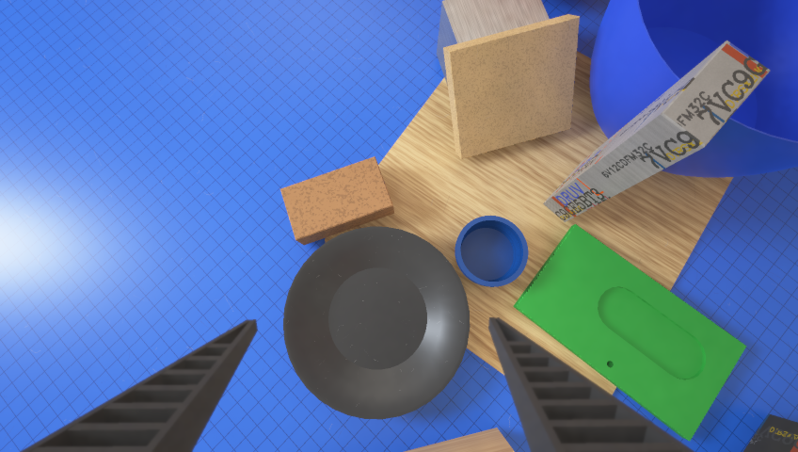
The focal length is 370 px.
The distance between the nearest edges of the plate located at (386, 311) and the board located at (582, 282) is 4.2 cm.
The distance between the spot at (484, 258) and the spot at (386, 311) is 9.4 cm.
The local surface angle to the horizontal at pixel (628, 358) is 0°.
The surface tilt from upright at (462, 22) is 90°.
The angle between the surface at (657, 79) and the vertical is 1°.
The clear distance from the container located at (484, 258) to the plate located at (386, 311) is 0.4 cm.
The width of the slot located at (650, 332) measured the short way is 3.7 cm.
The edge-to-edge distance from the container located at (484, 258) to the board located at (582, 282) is 1.6 cm.
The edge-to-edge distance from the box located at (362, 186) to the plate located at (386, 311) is 0.7 cm.
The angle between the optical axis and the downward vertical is 12°.
